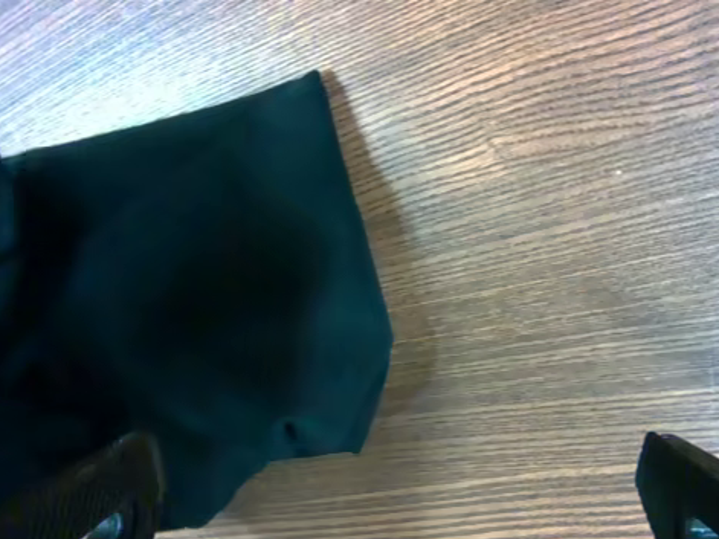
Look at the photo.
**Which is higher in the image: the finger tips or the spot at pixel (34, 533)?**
the finger tips

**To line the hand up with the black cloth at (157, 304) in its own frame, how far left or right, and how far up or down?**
10.4 centimeters to the left; 2.3 centimeters down

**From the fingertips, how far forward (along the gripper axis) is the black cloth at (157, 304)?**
10.4 centimeters

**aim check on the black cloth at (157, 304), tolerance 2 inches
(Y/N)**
N

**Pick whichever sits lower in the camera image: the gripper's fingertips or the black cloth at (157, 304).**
the gripper's fingertips

